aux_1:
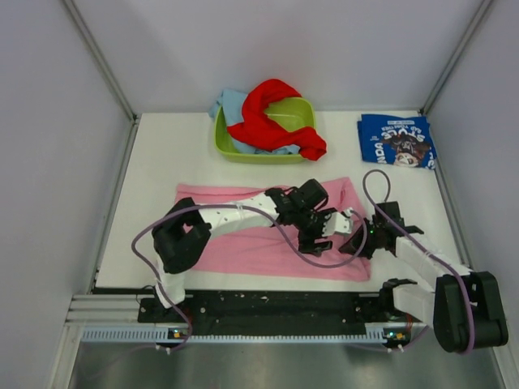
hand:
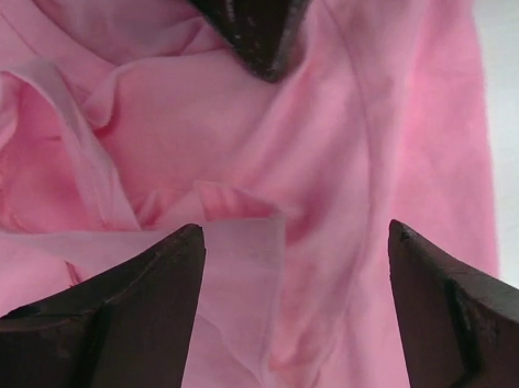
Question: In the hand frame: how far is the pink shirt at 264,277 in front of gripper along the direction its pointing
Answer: The remaining forward travel before the fingers are even with the pink shirt at 264,277 is 0.011 m.

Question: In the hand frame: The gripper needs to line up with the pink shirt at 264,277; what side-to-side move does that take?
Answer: The left/right displacement of the pink shirt at 264,277 relative to the tool tip is 0.013 m left.

